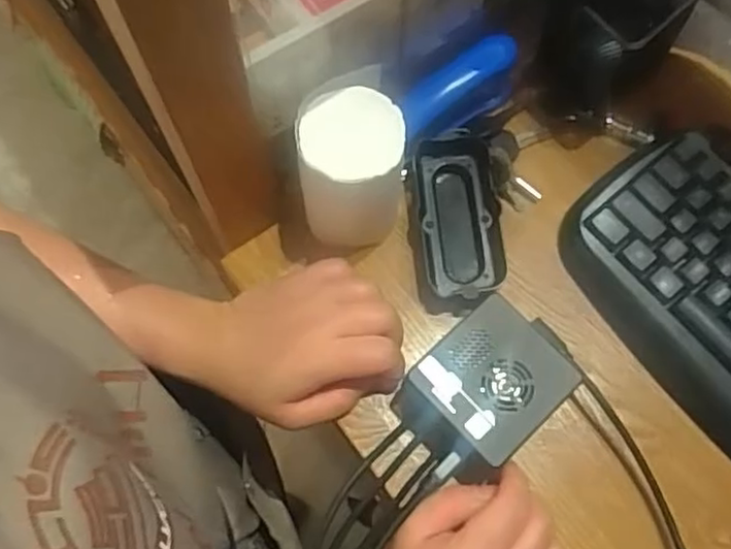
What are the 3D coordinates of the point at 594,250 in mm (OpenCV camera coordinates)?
(151, -16, 450)

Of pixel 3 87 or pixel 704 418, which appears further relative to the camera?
pixel 3 87

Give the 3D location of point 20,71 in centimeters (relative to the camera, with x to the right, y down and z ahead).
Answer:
(-68.6, -40.3, 140.3)

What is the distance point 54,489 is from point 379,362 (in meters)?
0.19

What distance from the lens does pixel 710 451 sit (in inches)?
16.46

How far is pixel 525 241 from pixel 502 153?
0.06 metres

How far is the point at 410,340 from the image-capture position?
444mm

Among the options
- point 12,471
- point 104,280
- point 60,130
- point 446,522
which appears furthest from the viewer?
point 60,130

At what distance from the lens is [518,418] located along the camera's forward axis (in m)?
0.38

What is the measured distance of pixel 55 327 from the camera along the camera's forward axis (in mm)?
317

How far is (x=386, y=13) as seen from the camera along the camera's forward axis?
37.8 cm

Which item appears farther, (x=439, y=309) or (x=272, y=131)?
(x=439, y=309)

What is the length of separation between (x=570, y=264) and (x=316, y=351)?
0.18m

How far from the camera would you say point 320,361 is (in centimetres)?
40.2

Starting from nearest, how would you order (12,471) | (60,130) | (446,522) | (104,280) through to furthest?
(12,471), (446,522), (104,280), (60,130)

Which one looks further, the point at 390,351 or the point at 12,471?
the point at 390,351

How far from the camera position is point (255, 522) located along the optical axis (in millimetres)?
472

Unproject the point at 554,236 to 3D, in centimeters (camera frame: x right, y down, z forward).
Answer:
(12.9, -2.6, 46.6)

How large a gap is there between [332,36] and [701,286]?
0.893 ft

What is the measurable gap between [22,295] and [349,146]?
0.17 m

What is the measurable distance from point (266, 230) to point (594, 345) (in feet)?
0.75

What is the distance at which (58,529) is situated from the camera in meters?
0.24

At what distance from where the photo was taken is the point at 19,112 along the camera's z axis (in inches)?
55.66
